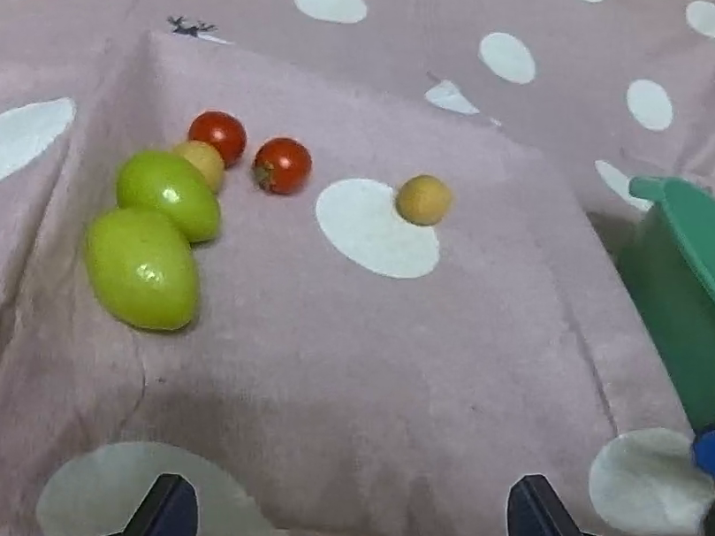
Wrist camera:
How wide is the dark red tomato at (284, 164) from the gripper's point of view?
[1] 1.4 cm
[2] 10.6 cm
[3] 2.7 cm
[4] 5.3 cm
[3] 2.7 cm
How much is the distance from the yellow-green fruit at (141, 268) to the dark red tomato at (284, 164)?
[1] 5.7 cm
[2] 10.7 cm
[2] 10.7 cm
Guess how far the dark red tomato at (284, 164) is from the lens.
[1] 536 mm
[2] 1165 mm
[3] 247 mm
[3] 247 mm
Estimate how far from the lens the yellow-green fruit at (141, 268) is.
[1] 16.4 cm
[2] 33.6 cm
[1] 16.4 cm
